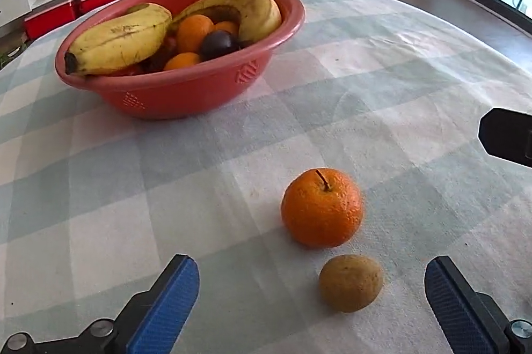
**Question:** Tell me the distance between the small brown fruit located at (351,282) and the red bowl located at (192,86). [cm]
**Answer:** About 13.6 cm, straight-line.

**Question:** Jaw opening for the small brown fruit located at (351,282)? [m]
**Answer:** Something like 0.028 m.

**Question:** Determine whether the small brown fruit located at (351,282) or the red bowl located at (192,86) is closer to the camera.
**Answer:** I'd say the small brown fruit.

